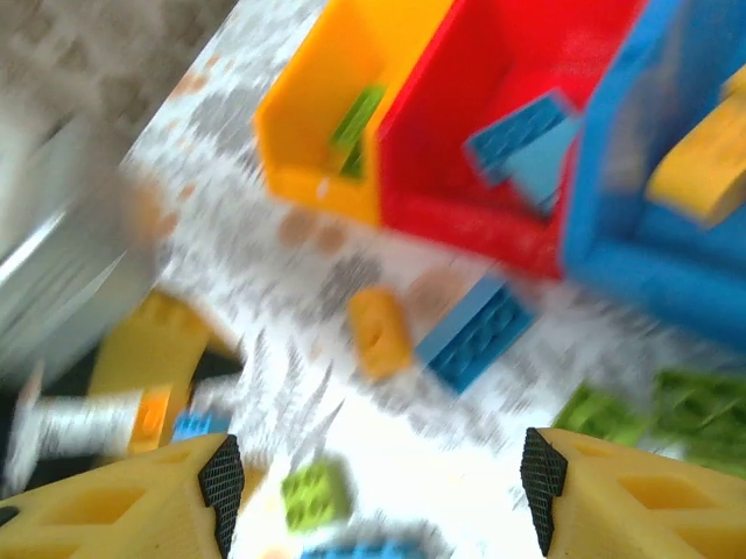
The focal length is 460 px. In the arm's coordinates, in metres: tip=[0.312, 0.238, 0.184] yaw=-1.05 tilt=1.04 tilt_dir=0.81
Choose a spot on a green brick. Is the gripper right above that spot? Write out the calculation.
Green brick: pixel (356, 117)
Spot straight below the gripper: (528, 503)
Offset right in the picture ≈ -0.086 m
Offset up in the picture ≈ 0.301 m
Picture right, in the arm's axes = (cos(yaw), sin(yaw)) = (cos(-1.05), sin(-1.05)) = (0.498, -0.867)
Picture up, in the arm's axes = (-sin(yaw), cos(yaw)) = (0.867, 0.498)
Move = offset right × picture right + offset up × picture up = -0.086 × (0.498, -0.867) + 0.301 × (0.867, 0.498) = (0.218, 0.224) m
Target = tip + move = (0.312, 0.238) + (0.218, 0.224) = (0.530, 0.462) m
Distance to move = √(0.218² + 0.224²) = 0.313 m
Lined up (within 0.02 m)? 0.313 ≥ 0.02, so no
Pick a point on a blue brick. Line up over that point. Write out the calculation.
Blue brick: pixel (519, 134)
Spot straight below the gripper: (528, 503)
Offset right in the picture ≈ 0.038 m
Offset up in the picture ≈ 0.211 m
Picture right, in the arm's axes = (cos(yaw), sin(yaw)) = (cos(-1.05), sin(-1.05)) = (0.498, -0.867)
Picture up, in the arm's axes = (-sin(yaw), cos(yaw)) = (0.867, 0.498)
Move = offset right × picture right + offset up × picture up = 0.038 × (0.498, -0.867) + 0.211 × (0.867, 0.498) = (0.202, 0.072) m
Target = tip + move = (0.312, 0.238) + (0.202, 0.072) = (0.514, 0.310) m
Distance to move = √(0.202² + 0.072²) = 0.214 m
Already lined up (within 0.02 m)? 0.214 ≥ 0.02, so no
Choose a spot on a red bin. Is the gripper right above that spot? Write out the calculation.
Red bin: pixel (490, 70)
Spot straight below the gripper: (528, 503)
Offset right in the picture ≈ 0.029 m (measured in the arm's xy plane; from this camera angle, the point appears left of the landing spot)
Offset up in the picture ≈ 0.281 m
Picture right, in the arm's axes = (cos(yaw), sin(yaw)) = (cos(-1.05), sin(-1.05)) = (0.498, -0.867)
Picture up, in the arm's axes = (-sin(yaw), cos(yaw)) = (0.867, 0.498)
Move = offset right × picture right + offset up × picture up = 0.029 × (0.498, -0.867) + 0.281 × (0.867, 0.498) = (0.258, 0.115) m
Target = tip + move = (0.312, 0.238) + (0.258, 0.115) = (0.570, 0.353) m
Distance to move = √(0.258² + 0.115²) = 0.282 m
Lined up (within 0.02 m)? 0.282 ≥ 0.02, so no
